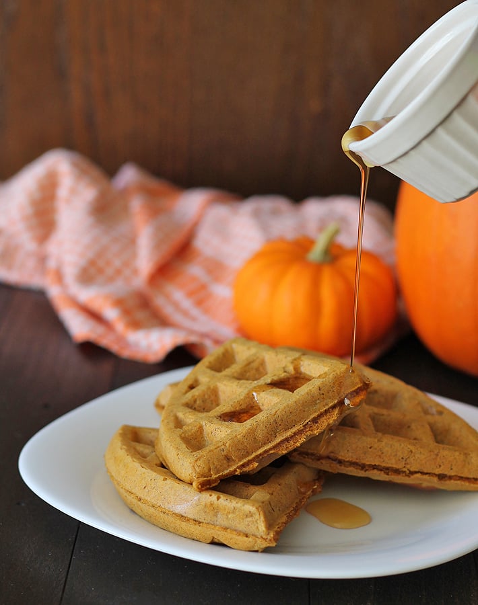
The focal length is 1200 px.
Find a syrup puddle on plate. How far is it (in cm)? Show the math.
Position in the image: (338, 513)
Edges: (305, 506), (371, 520)
Apparent size = √((371 - 305)² + (520 - 506)²) = 67 px
Actual size ≈ 2.9 cm
Distance = focal length × actual size / apparent size = 1200 × 2.9 / 67 = 51.9 cm
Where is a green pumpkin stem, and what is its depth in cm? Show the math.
Position in the image: (324, 245)
Edges: (314, 262), (335, 222)
Apparent size = √((335 - 314)² + (262 - 222)²) = 45 px
Actual size ≈ 2.6 cm
Distance = focal length × actual size / apparent size = 1200 × 2.6 / 45 = 69.3 cm
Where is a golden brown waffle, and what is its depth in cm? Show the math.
Position in the image: (208, 510)
Edges: (109, 474), (297, 514)
Apparent size = √((297 - 109)² + (514 - 474)²) = 192 px
Actual size ≈ 7.8 cm
Distance = focal length × actual size / apparent size = 1200 × 7.8 / 192 = 48.8 cm
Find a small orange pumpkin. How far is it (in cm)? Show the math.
Position in the image: (314, 296)
Edges: (233, 289), (395, 302)
Apparent size = √((395 - 233)² + (302 - 289)²) = 163 px
Actual size ≈ 9.4 cm
Distance = focal length × actual size / apparent size = 1200 × 9.4 / 163 = 69.2 cm
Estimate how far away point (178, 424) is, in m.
0.508
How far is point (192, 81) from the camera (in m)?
0.869
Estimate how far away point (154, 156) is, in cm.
90.3
